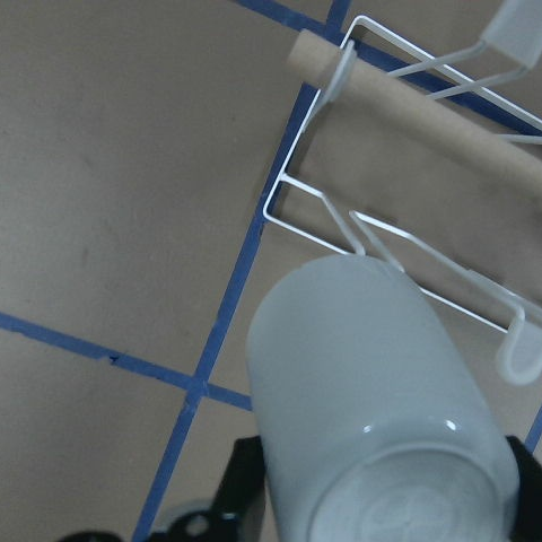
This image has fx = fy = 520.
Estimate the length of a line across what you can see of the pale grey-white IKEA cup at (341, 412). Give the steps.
Actual size ≈ 5.7 cm
Endpoints: (259, 429), (476, 386)
Size in pixels = √((476 − 259)² + (429 − 386)²) = 221 px
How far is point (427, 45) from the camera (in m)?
0.319
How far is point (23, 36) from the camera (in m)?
0.296
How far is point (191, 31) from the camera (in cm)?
30.5
